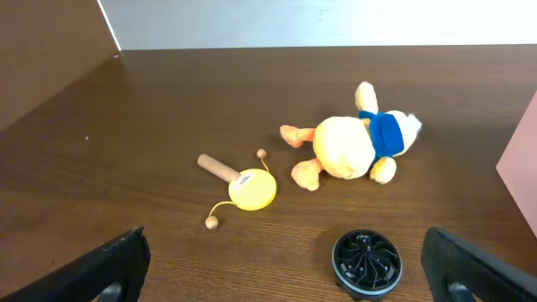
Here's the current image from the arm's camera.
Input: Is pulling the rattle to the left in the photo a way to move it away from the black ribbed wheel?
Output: Yes.
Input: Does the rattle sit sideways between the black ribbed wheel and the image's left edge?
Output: Yes.
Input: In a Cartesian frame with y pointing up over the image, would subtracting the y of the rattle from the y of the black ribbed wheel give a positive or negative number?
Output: Negative.
